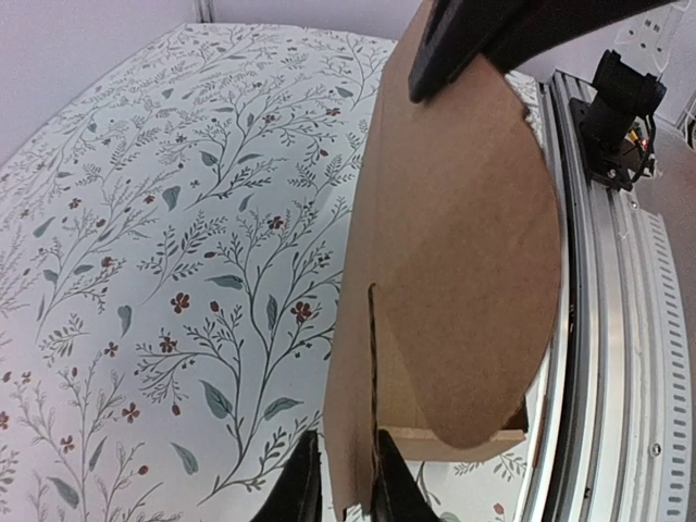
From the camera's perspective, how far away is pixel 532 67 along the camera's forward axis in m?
0.56

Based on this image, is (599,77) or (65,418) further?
(599,77)

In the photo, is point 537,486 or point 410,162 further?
point 537,486

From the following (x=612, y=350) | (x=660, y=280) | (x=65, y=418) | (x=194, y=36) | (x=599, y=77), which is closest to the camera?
(x=65, y=418)

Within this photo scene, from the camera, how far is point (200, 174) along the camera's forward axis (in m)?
0.35

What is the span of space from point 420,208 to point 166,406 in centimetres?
23.0

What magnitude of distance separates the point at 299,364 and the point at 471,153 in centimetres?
21.1

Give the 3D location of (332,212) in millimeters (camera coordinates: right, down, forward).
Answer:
(-11, -37, 324)

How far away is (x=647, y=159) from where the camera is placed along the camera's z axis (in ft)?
1.25

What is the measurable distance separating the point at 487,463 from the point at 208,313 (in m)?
0.22

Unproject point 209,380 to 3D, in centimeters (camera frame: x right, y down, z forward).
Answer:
(-9.3, 8.6, 23.4)

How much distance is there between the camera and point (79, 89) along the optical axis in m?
0.48

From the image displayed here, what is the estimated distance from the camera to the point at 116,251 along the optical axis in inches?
11.55

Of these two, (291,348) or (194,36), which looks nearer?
(291,348)

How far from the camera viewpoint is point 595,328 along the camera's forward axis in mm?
258

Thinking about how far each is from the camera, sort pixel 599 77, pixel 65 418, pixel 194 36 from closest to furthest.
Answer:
pixel 65 418
pixel 599 77
pixel 194 36

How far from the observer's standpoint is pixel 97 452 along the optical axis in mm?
194

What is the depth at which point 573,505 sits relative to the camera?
0.592ft

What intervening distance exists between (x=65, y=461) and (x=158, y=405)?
0.09 metres

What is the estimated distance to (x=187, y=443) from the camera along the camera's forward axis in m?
0.21

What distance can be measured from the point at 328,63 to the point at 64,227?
41.3cm

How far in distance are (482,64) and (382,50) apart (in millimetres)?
550

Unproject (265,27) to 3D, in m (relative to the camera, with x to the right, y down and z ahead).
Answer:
(-0.149, -0.426, 0.594)
